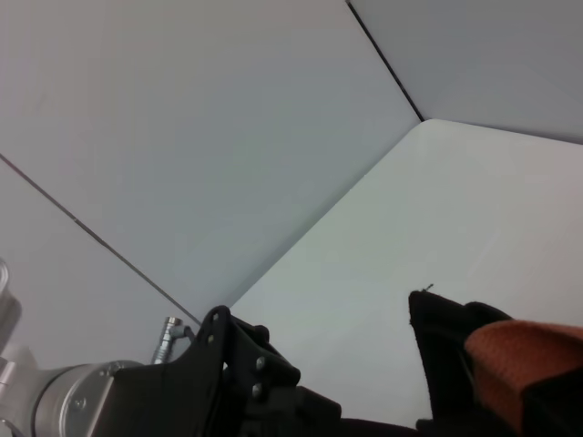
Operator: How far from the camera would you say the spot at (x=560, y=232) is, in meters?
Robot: It's 0.47 m away.
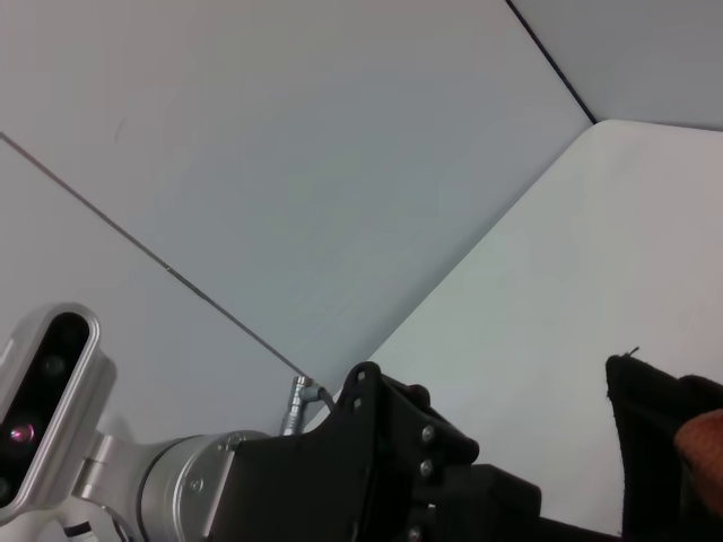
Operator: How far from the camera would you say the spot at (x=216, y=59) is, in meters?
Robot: It's 0.57 m away.
